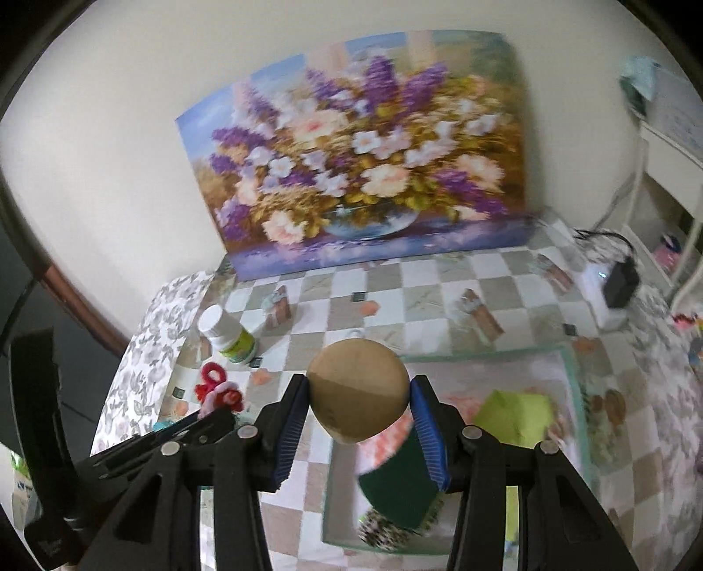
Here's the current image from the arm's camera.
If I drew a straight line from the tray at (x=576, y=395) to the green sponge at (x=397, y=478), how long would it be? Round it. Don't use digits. twenty-three centimetres
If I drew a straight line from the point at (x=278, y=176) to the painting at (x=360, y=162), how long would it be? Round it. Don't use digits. fourteen centimetres
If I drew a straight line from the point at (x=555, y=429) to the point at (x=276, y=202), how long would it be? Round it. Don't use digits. fifty-three centimetres
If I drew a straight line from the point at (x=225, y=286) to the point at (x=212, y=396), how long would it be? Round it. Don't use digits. forty-six centimetres
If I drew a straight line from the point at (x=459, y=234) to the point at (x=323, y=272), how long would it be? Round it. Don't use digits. twenty-six centimetres
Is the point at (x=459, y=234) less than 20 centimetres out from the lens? no
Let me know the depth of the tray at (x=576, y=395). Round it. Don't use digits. twenty-three centimetres
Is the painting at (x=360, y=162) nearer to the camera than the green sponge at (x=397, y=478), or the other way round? the green sponge
